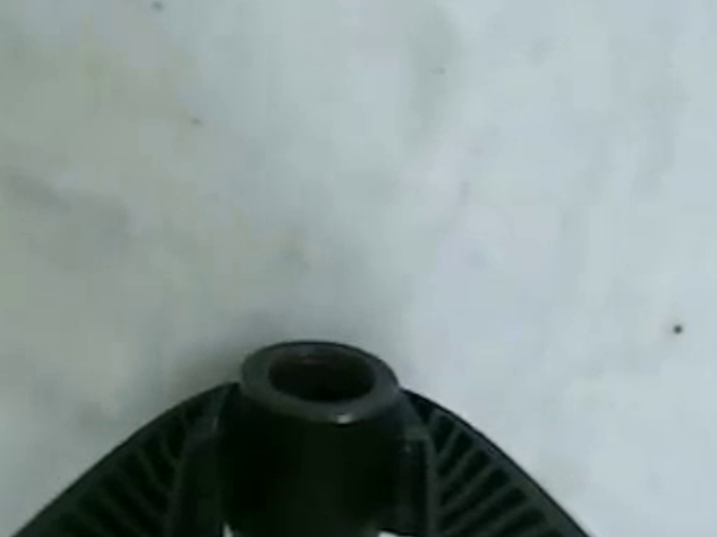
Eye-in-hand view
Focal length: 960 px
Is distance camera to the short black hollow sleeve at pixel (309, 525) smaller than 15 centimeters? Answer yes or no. yes
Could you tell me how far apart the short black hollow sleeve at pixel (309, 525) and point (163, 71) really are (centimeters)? 5.8 centimeters
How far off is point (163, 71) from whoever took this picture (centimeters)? 12.0 centimeters
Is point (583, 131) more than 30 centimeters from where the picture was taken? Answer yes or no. no
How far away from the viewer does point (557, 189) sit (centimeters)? 12.8 centimeters
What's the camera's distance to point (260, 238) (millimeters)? 126 millimeters
